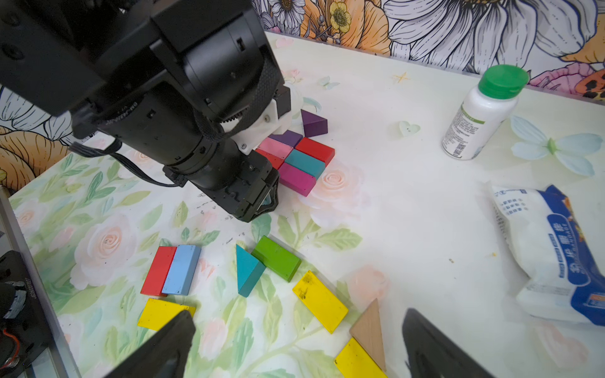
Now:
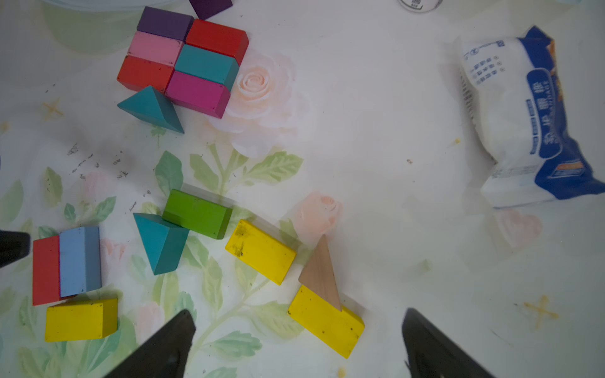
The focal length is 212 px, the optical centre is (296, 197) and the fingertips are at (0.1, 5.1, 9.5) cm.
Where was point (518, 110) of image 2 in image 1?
[543, 240]
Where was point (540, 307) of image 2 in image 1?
out of view
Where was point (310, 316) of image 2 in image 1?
[353, 371]
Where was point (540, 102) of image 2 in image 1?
[562, 238]
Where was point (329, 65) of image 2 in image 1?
[389, 179]
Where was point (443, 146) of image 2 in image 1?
[480, 255]
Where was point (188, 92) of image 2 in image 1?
[290, 176]
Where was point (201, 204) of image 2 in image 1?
[281, 251]
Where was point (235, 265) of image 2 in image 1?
[294, 307]
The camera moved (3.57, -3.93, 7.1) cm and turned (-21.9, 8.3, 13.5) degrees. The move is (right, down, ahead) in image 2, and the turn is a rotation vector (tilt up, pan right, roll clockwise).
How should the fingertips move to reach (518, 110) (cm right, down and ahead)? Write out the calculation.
In image 1: (543, 240)
Lens distortion: small
With the camera's turn undone = (543, 240) rotated by (21.9, -8.3, -13.5) degrees = (483, 108)
Disparity in x = 483 - 518 = -35 px
Pixels from centre = 483 - 296 = 187 px
Depth = (focal length * move right - pixels from centre * move ahead) / disparity = (212 * 3.57 - 187 * 7.1) / (-35) = (756.84 - 1327.7) / (-35) = -570.86 / (-35) = 16.3 cm
Right of the camera: about 17.1 cm
Down from the camera: about -6.3 cm
From the fingertips = (right, down, depth) - fingertips = (17.1, -6.3, 16.3) - (0.1, 5.1, 9.5) = (17.0, -11.4, 6.8) cm
Between the fingers? no
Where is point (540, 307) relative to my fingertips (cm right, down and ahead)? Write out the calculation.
In image 1: out of view, so can't triangulate
Estimated depth: about 17.8 cm
Right of the camera: about 20.6 cm
Down from the camera: about 8.6 cm
From the fingertips = (right, down, depth) - fingertips = (20.6, 8.6, 17.8) - (0.1, 5.1, 9.5) = (20.5, 3.5, 8.3) cm
Between the fingers? no
